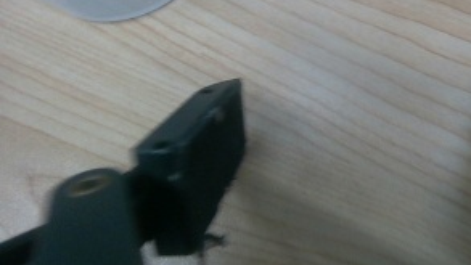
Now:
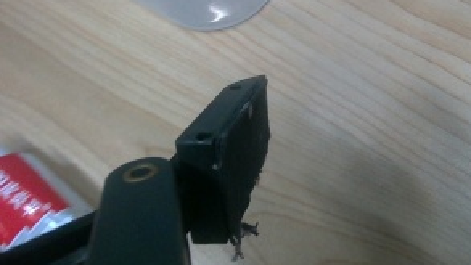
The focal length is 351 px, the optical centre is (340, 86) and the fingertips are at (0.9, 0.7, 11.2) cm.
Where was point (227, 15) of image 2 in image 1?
[141, 1]
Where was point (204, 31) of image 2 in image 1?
[113, 22]
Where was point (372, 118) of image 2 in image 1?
[323, 109]
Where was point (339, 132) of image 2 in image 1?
[283, 131]
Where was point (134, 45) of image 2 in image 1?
[21, 48]
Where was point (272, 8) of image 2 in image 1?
out of view
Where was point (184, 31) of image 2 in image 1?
[87, 24]
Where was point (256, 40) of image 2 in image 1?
[177, 28]
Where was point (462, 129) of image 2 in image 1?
[439, 114]
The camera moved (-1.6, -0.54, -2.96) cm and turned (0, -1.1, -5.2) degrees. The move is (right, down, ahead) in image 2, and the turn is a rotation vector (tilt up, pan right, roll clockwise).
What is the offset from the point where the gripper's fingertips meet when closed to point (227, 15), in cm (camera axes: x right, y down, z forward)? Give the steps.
Same point in image 1: (141, 1)
Lens distortion: small
Corrected for the turn = (141, 1) rotated by (0, 1.1, 5.2) degrees = (158, -15)
Shift in x = 158 - 227 = -69 px
Pixels from centre = 158 - 340 = -182 px
Depth = (focal length × move right - pixels from centre × move ahead) / shift = (351 × (-1.6) - (-182) × (-2.96)) / (-69) = (-561.6 - 538.72) / (-69) = -1100.32 / (-69) = 15.9 cm
Right of the camera = (x - centre x) × depth / focal length = (227 - 340) × 15.9 / 351 = -5.1 cm
Down from the camera = (y - centre y) × depth / focal length = (15 - 86) × 15.9 / 351 = -3.2 cm
From the fingertips = (right, down, depth) - fingertips = (-5.1, -3.2, 15.9) - (0.9, 0.7, 11.2) = (-6.0, -3.9, 4.7) cm
Between the fingers? no
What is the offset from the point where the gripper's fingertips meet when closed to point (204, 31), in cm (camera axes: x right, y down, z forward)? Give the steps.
Same point in image 1: (113, 22)
Lens distortion: small
Corrected for the turn = (113, 22) rotated by (0, 1.1, 5.2) degrees = (129, 3)
Shift in x = 129 - 204 = -75 px
Pixels from centre = 129 - 340 = -211 px
Depth = (focal length × move right - pixels from centre × move ahead) / shift = (351 × (-1.6) - (-211) × (-2.96)) / (-75) = (-561.6 - 624.56) / (-75) = -1186.16 / (-75) = 15.8 cm
Right of the camera = (x - centre x) × depth / focal length = (204 - 340) × 15.8 / 351 = -6.1 cm
Down from the camera = (y - centre y) × depth / focal length = (31 - 86) × 15.8 / 351 = -2.5 cm
From the fingertips = (right, down, depth) - fingertips = (-6.1, -2.5, 15.8) - (0.9, 0.7, 11.2) = (-7.0, -3.2, 4.6) cm
Between the fingers? no
